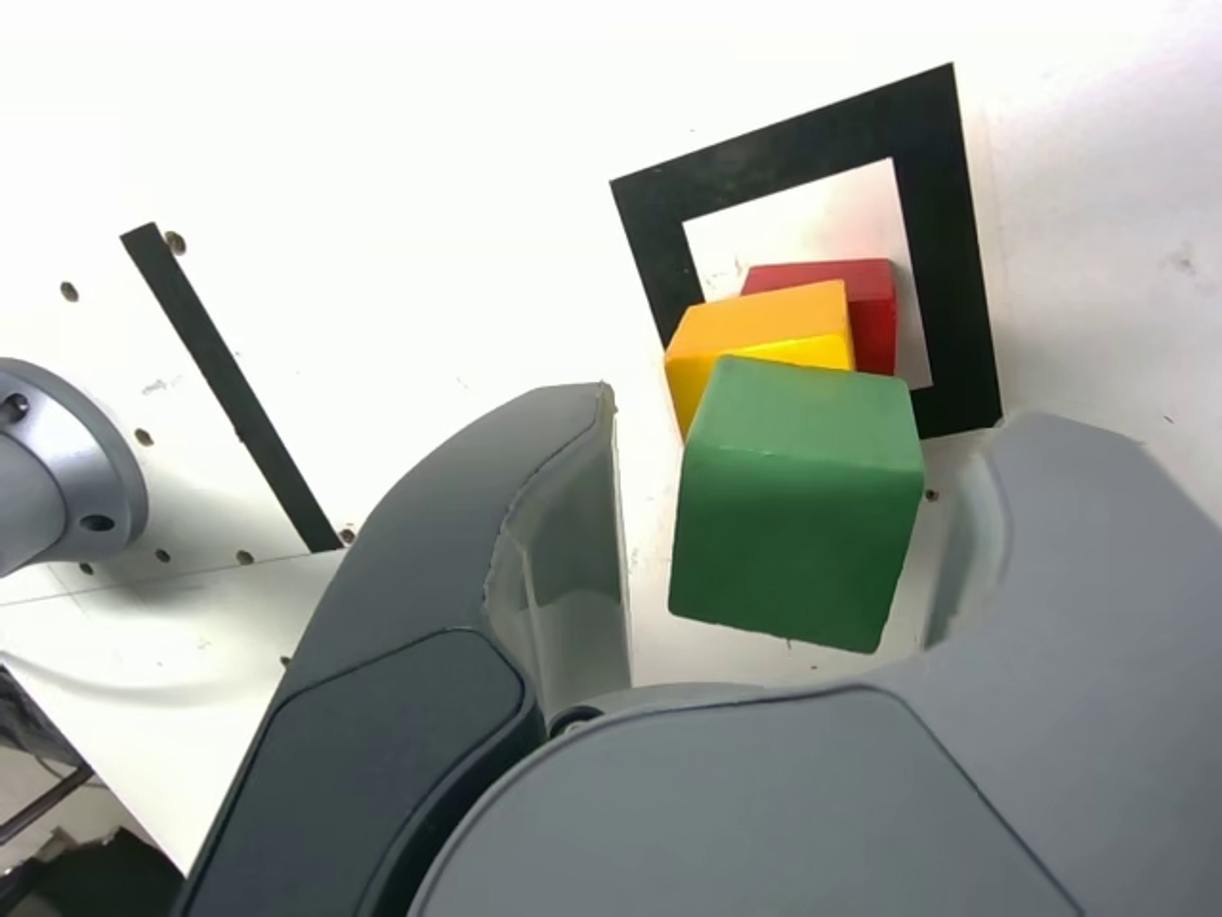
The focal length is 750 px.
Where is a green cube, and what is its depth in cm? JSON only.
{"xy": [795, 509], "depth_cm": 12.6}
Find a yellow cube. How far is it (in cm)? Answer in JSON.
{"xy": [764, 323], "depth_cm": 16.9}
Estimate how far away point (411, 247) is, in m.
0.254
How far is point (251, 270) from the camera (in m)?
0.275
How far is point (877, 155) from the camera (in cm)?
20.6
